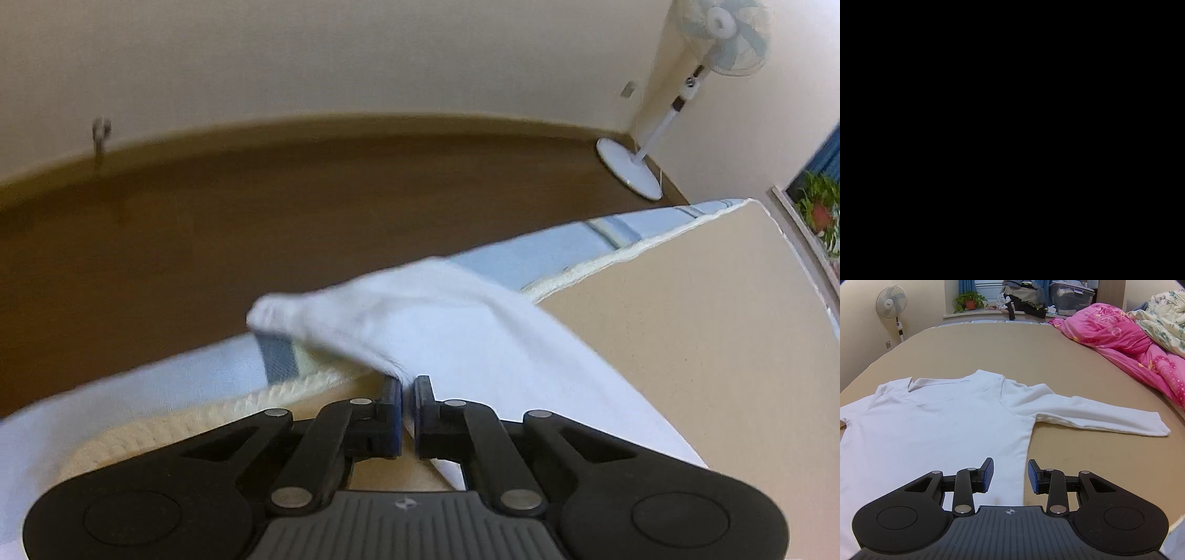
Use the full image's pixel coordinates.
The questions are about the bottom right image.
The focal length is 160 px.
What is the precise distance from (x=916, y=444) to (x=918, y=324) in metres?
2.064

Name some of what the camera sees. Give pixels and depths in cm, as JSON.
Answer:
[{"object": "potted plant", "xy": [969, 302], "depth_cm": 166.4}]

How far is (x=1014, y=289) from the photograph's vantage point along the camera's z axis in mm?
1502

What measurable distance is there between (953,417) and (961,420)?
22 mm

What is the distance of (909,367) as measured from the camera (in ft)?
1.744

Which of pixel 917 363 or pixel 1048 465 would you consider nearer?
pixel 1048 465

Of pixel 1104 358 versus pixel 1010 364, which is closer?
pixel 1010 364

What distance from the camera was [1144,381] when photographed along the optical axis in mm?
533

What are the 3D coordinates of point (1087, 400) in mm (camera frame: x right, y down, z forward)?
(202, -64, 389)

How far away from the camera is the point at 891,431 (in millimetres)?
274

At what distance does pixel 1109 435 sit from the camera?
31.8 centimetres

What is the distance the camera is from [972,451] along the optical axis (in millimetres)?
262

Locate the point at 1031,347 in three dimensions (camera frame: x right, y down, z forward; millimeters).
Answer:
(95, -360, 685)

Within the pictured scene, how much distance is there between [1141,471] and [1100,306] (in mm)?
1151

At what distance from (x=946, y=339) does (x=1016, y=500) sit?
0.898m

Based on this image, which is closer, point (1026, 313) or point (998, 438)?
point (998, 438)

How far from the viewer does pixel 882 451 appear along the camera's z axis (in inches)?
9.25

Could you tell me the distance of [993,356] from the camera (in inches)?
22.71
